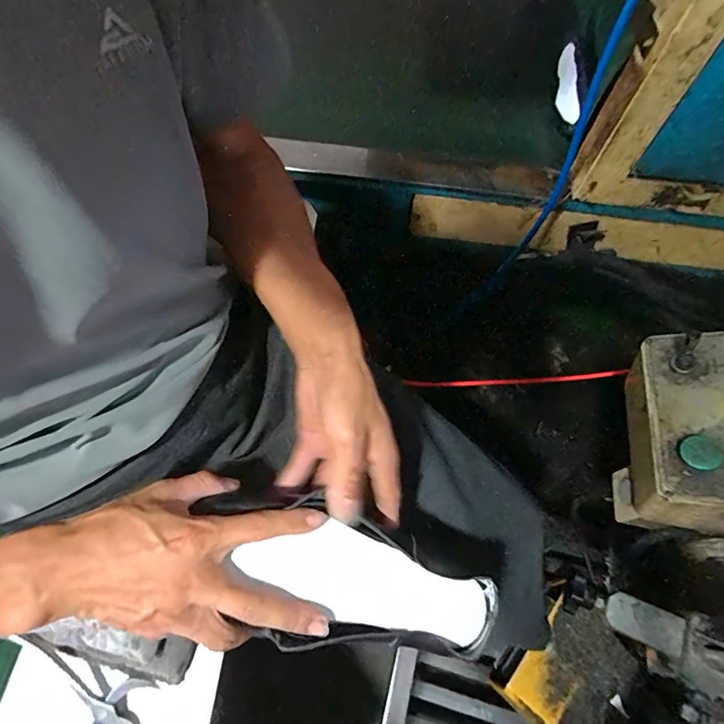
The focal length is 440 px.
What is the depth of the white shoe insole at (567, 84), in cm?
88.7
